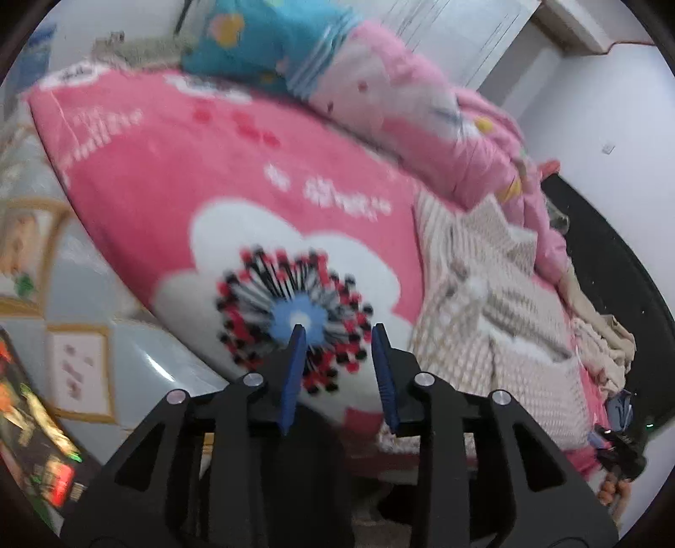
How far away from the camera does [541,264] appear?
0.624m

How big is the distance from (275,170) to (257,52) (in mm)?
464

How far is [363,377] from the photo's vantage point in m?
0.198

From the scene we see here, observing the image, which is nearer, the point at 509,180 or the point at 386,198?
the point at 386,198

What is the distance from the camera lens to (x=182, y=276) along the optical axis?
176 mm

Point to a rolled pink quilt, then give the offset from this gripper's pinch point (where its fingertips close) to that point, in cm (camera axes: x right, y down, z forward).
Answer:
[422,105], offset (18.8, -40.2, 34.9)

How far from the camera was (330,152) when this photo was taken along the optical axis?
41.8 centimetres

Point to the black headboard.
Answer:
(624,274)

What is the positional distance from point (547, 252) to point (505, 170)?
281 mm

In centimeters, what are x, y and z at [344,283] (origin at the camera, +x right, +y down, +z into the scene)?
(0.5, 1.2, 22.9)

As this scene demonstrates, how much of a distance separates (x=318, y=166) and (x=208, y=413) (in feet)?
1.168

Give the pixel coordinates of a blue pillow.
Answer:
[261, 46]

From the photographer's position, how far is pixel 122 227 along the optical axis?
0.547 ft

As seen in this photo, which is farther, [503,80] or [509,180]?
[503,80]

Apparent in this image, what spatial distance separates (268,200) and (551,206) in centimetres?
158.3

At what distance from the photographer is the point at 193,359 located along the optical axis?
0.155 metres

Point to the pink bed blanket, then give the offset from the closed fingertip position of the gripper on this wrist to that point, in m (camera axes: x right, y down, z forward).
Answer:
(177, 168), offset (-0.172, -0.142, 0.091)

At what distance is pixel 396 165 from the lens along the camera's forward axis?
0.581 m

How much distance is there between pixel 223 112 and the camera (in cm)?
36.3

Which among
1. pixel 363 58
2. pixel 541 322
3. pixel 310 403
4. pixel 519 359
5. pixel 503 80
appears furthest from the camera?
pixel 503 80

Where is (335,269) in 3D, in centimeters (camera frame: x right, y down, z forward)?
(-0.4, 0.1, 23.3)
